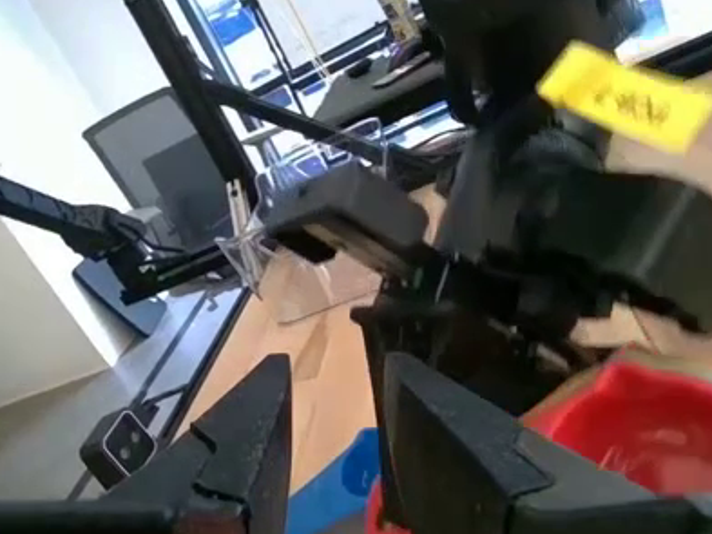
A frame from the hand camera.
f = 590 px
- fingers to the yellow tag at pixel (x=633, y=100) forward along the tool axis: 79 mm
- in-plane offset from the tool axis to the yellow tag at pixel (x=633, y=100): 87 mm right, 45 mm up
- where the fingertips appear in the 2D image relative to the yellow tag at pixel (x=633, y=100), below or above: below
